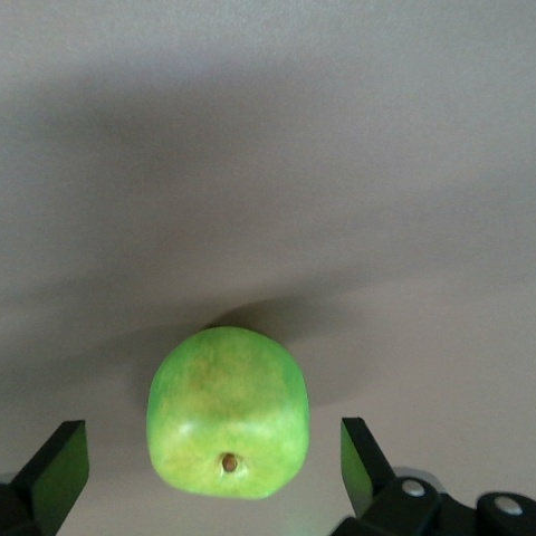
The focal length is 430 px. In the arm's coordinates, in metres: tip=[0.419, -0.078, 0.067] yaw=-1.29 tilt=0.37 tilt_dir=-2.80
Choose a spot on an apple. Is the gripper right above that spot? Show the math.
Apple: at (229, 408)
Going straight down, the gripper lands at: (215, 363)
Gap right in the image ≈ 0.006 m
Gap up in the image ≈ -0.010 m
Image right, in the arm's axes = (cos(yaw), sin(yaw)) = (cos(-1.29), sin(-1.29)) = (0.277, -0.961)
Image up, in the arm's axes = (-sin(yaw), cos(yaw)) = (0.961, 0.277)
Move = gap right * image right + gap up * image up = 0.006 * (0.277, -0.961) + (-0.010) * (0.961, 0.277) = (-0.008, -0.009) m
Target = tip + move = (0.419, -0.078) + (-0.008, -0.009) = (0.411, -0.087) m
Length of the move = sqrt((-0.008)^2 + (-0.009)^2) = 0.012 m
Lined up (within 0.02 m)? 0.012 < 0.02, so yes
